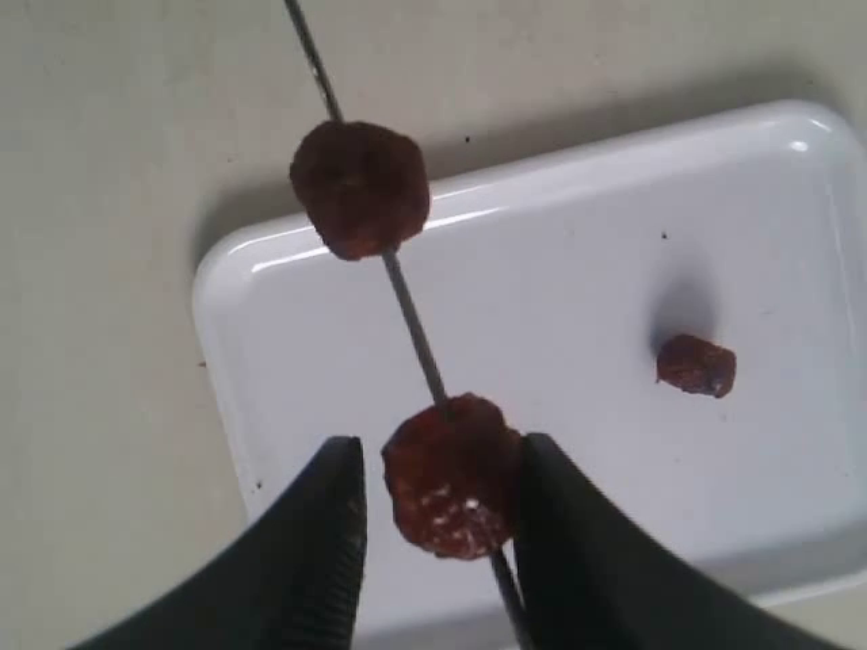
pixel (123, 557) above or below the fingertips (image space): Below
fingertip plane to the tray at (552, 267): 6 inches
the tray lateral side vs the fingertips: Right
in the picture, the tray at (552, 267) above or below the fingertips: Above
